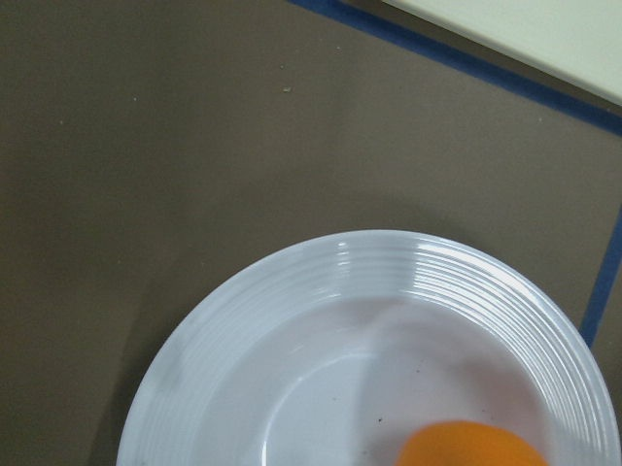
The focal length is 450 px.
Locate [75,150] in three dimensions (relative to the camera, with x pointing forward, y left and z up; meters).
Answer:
(0.217, 0.113, 0.040)

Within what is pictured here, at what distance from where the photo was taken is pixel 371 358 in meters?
0.217

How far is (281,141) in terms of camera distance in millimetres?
224

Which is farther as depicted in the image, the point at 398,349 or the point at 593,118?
the point at 593,118

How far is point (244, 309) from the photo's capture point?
0.189 m

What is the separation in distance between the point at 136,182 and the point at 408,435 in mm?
182

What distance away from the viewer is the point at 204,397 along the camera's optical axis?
0.628ft

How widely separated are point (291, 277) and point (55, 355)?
4.86 inches

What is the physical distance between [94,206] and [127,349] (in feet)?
0.234

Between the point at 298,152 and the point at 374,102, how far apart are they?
4.6cm

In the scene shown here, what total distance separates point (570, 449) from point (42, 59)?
12.04 inches

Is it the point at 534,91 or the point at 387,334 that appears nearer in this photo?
the point at 387,334

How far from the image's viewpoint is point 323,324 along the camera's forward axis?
0.202 meters

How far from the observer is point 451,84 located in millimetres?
230

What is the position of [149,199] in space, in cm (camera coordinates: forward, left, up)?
(21.9, 7.9, 1.7)

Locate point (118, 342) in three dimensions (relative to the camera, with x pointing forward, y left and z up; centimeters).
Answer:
(21.8, 9.3, -5.2)

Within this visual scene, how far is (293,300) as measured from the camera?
0.193 metres

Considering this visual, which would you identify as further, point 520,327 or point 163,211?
point 163,211

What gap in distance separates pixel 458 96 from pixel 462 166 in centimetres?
3.6

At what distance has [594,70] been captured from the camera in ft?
0.761

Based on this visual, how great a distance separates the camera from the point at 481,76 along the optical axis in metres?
0.231
